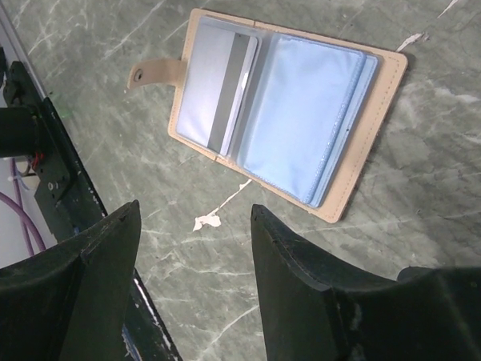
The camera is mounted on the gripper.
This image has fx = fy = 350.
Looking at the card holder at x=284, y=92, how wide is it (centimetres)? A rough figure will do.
10 centimetres
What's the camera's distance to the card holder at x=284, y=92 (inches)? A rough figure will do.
9 inches
